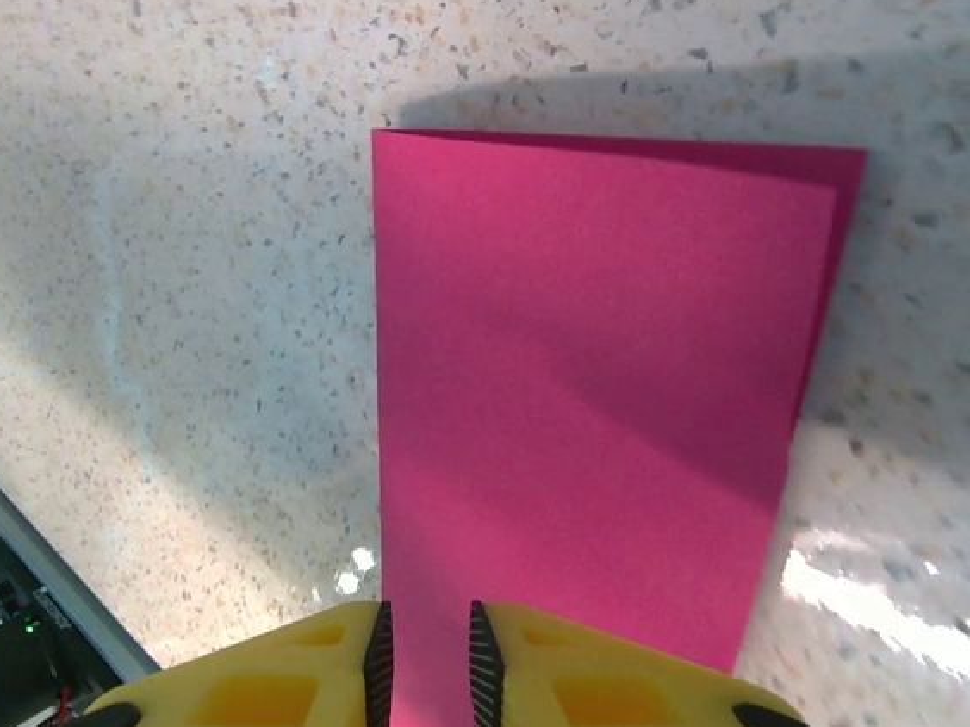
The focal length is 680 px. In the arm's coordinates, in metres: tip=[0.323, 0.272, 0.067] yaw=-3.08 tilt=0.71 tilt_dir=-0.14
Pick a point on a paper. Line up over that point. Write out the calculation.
Paper: pixel (591, 393)
Spot straight below the gripper: (600, 495)
Offset right in the picture ≈ -0.003 m
Offset up in the picture ≈ 0.021 m
Picture right, in the arm's axes = (cos(yaw), sin(yaw)) = (cos(-3.08), sin(-3.08)) = (-0.998, -0.062)
Picture up, in the arm's axes = (-sin(yaw), cos(yaw)) = (0.062, -0.998)
Move = offset right × picture right + offset up × picture up = -0.003 × (-0.998, -0.062) + 0.021 × (0.062, -0.998) = (0.004, -0.021) m
Target = tip + move = (0.323, 0.272) + (0.004, -0.021) = (0.327, 0.251) m
Distance to move = √(0.004² + (-0.021)²) = 0.021 m
Lined up already (within 0.02 m)? 0.021 ≥ 0.02, so no
